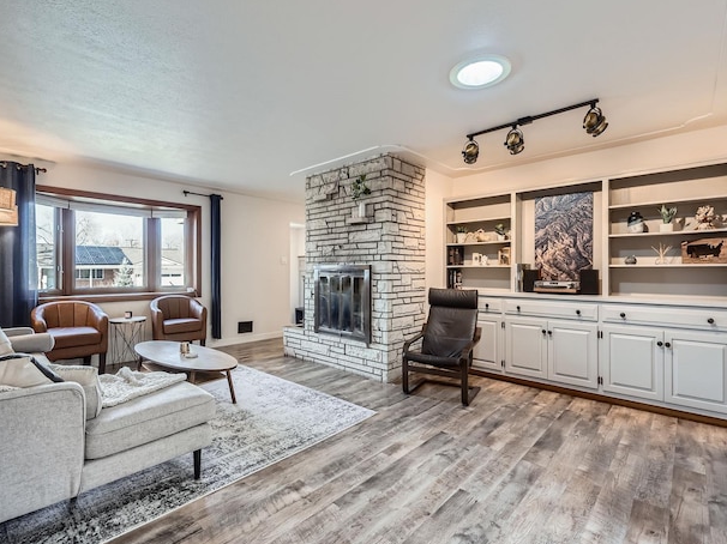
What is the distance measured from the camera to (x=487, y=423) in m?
2.84

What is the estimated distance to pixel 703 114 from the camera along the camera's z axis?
2.94 meters

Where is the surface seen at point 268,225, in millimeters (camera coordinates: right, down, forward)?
(-1663, -807, 6281)

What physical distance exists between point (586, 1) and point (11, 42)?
3056mm

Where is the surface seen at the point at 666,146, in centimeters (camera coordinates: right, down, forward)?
(284, -118, 340)

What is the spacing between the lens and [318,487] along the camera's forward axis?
200 centimetres

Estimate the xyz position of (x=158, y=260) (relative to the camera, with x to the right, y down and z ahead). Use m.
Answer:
(-2.98, -0.17, 5.25)

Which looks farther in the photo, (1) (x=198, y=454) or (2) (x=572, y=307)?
(2) (x=572, y=307)

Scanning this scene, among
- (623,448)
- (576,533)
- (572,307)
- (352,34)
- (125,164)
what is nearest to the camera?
(576,533)

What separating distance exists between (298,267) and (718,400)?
661cm

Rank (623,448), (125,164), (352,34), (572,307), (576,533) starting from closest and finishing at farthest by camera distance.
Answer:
(576,533) < (352,34) < (623,448) < (572,307) < (125,164)

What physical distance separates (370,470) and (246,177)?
4.11m

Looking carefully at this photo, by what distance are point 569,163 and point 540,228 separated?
2.43 feet

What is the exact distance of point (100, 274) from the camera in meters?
4.78

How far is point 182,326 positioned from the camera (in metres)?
4.63

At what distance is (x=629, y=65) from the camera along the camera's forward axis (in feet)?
7.39

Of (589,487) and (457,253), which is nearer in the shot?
(589,487)

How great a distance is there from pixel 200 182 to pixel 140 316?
2.04 metres

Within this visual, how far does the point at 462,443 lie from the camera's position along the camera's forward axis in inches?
98.5

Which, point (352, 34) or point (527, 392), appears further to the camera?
point (527, 392)

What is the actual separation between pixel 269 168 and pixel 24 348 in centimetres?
297

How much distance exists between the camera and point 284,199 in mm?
6413

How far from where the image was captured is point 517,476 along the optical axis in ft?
6.95
